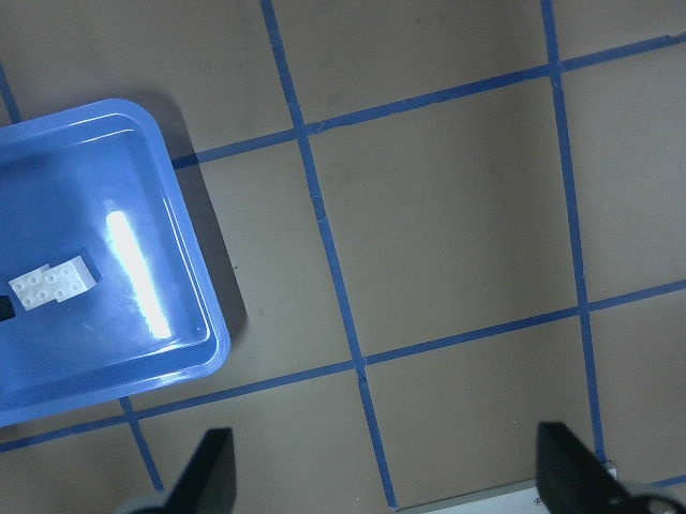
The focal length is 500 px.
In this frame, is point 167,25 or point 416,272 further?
point 416,272

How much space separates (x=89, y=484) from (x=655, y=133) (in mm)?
683

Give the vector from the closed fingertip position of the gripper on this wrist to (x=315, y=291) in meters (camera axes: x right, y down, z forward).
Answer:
(-0.041, -0.023, 0.335)

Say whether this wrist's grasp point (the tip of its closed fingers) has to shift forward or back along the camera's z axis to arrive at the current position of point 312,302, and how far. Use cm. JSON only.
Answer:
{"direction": "forward", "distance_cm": 33.8}

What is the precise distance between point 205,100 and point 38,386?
1.106 feet

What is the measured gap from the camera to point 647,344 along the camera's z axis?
0.52m

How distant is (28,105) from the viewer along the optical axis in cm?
44.1

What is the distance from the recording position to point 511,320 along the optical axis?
1.678ft

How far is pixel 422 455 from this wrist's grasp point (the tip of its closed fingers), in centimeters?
42.6

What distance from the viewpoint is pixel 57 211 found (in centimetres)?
46.5

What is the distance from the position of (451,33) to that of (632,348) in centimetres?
37.1

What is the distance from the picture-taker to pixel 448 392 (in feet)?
1.74

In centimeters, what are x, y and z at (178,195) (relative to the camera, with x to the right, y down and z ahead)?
(-14.6, -5.4, 43.7)

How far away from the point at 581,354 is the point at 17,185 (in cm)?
58.0

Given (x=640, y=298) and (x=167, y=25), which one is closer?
(x=167, y=25)

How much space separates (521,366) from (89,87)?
0.50 metres

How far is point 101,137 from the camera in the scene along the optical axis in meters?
0.45

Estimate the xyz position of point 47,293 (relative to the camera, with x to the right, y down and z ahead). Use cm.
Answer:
(-27.6, 3.4, 46.2)

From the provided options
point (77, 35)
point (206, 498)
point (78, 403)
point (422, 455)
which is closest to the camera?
point (206, 498)

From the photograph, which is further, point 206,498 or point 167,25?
point 167,25

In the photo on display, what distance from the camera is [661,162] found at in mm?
476

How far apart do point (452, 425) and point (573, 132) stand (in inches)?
12.74

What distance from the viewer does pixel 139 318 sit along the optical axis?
1.622ft

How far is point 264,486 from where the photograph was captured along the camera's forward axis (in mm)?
550

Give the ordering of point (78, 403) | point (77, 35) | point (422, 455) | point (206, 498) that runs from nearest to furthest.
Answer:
point (206, 498), point (77, 35), point (78, 403), point (422, 455)

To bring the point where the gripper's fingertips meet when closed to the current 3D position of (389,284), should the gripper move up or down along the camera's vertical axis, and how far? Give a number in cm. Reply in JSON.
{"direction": "up", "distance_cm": 3.0}

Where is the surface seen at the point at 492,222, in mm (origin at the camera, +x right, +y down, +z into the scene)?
(143, -34, 484)
